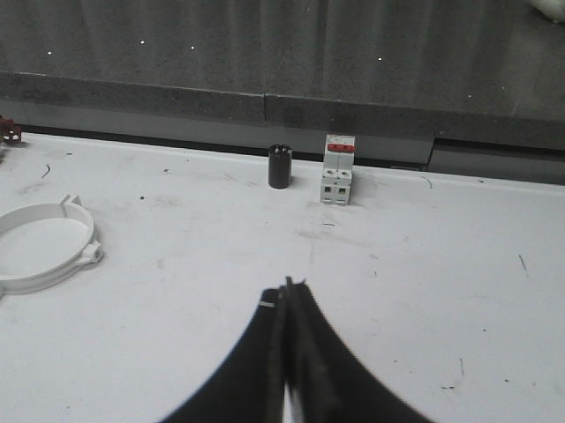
depth of the surface at <454, 367> - 37cm.
closer to camera (the surface at <315, 257> vs the surface at <236, 376>) - The surface at <236, 376>.
camera-nearest of the surface at <344, 48> and the surface at <343, 269> - The surface at <343, 269>.
depth of the surface at <479, 125> - 53cm.
the surface at <91, 250> range from camera - 45cm.
Euclidean the surface at <236, 376>–the surface at <479, 125> - 54cm.
